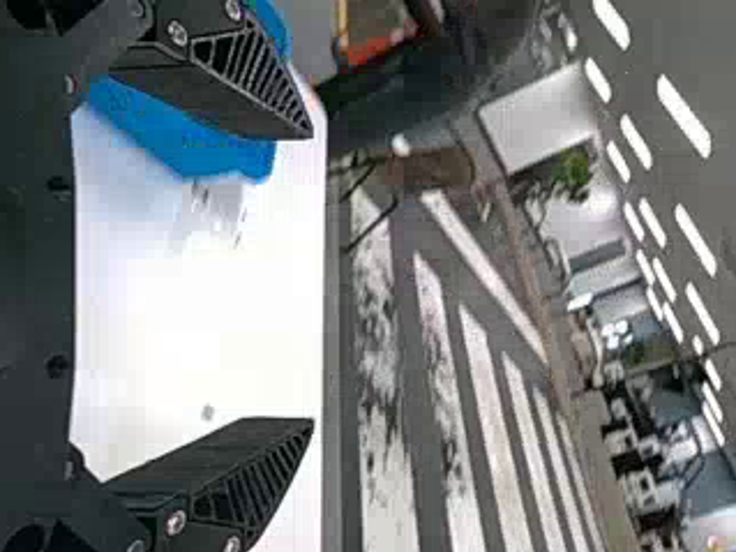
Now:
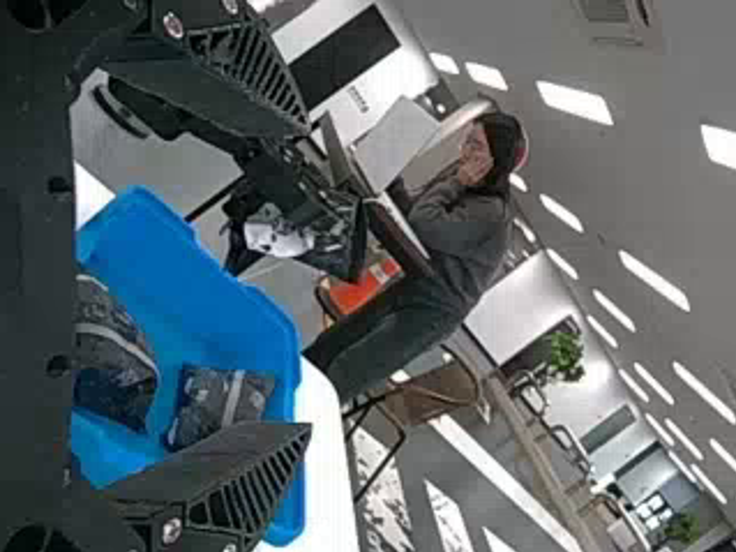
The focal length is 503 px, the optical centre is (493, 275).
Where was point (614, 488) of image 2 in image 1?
[587, 308]
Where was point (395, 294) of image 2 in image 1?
[405, 54]
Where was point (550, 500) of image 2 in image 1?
[525, 299]
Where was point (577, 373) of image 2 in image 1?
[582, 196]
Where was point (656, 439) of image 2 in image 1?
[639, 276]
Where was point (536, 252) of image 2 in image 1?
[573, 61]
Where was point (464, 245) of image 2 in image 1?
[485, 17]
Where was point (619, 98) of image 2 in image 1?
out of view
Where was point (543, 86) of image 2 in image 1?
out of view
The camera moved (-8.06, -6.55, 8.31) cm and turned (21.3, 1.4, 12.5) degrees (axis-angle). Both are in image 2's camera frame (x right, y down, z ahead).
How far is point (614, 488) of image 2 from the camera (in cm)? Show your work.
In image 1: (587, 308)
Lens distortion: small
With the camera's turn undone = (587, 308) rotated by (-21.3, -1.4, -12.5) degrees = (609, 485)
Parallax in x = 609 - 614 = -5 px, too small to triangulate
Estimated depth: about 690.9 cm
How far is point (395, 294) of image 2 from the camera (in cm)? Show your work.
In image 1: (405, 54)
Lens distortion: small
With the camera's turn undone = (405, 54) rotated by (-21.3, -1.4, -12.5) degrees = (377, 275)
Parallax in y = 275 - 294 = -19 px
Pixels from centre = 275 - 275 = 0 px
Depth = (focal length * move down - pixels from centre * move ahead) / parallax = (503 * (-6.55) - 0 * 8.31) / (-19) = (-3294.65 - 0) / (-19) = -3294.65 / (-19) = 173.4 cm
